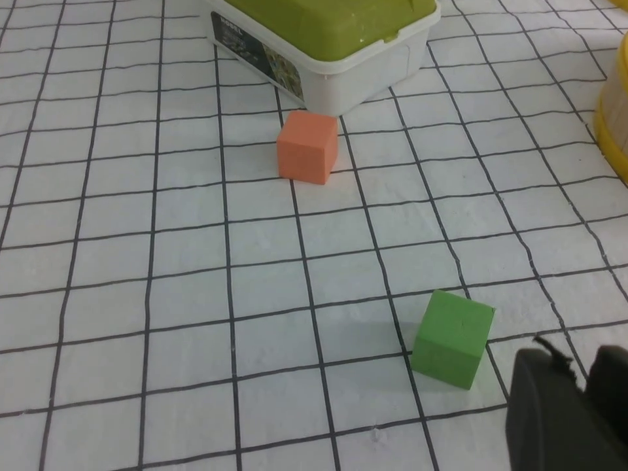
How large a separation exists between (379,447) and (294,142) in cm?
20.9

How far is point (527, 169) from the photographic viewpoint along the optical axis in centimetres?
44.5

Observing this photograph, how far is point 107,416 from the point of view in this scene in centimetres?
31.5

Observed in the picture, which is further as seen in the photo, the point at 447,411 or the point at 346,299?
the point at 346,299

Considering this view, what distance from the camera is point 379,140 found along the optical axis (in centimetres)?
46.8

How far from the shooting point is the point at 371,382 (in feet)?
1.066

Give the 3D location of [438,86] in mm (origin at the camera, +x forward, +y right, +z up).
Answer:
(519, 110, 132)

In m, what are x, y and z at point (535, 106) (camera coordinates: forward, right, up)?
(0.498, 0.189, 0.110)

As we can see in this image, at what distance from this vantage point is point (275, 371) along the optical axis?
331 millimetres

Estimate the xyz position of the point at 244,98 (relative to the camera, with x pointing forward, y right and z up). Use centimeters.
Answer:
(50.7, -5.9, 11.6)

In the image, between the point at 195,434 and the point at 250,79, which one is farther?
the point at 250,79

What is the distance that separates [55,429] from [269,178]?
0.705ft

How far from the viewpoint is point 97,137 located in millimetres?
471

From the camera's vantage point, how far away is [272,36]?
18.27 inches

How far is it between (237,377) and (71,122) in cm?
27.4

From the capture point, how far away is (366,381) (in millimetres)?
326

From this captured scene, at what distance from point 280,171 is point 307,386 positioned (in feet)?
0.563

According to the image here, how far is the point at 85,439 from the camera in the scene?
12.06 inches

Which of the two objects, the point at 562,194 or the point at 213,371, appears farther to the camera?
the point at 562,194

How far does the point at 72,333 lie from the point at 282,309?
121 millimetres

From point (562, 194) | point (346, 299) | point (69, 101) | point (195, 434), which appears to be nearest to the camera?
point (195, 434)

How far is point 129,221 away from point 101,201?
0.100 feet

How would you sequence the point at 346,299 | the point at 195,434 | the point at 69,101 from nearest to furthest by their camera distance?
the point at 195,434, the point at 346,299, the point at 69,101
